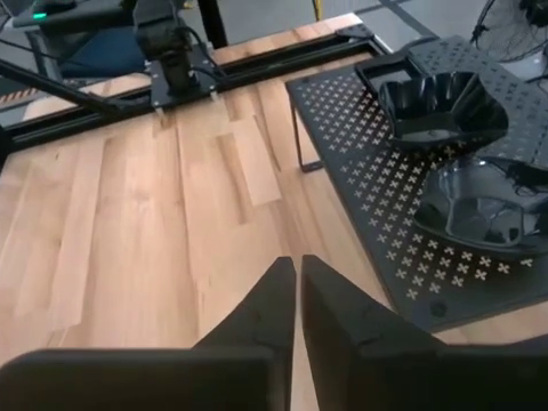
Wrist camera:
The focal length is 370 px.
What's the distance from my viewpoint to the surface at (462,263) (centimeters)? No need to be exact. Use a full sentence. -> Seen from the camera, the surface at (462,263) lies at a depth of 25 cm.
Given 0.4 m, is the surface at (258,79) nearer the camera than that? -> No
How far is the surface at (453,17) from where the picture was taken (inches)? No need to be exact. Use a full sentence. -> Relative to the camera, the surface at (453,17) sits at a depth of 98 in.
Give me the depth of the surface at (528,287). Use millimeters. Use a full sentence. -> In camera coordinates, the surface at (528,287) has a depth of 236 mm.
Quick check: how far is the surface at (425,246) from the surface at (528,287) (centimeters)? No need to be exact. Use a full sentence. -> The direct distance between the surface at (425,246) and the surface at (528,287) works out to 6 cm.
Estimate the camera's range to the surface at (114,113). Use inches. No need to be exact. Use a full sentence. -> The estimated depth of the surface at (114,113) from the camera is 27 in.
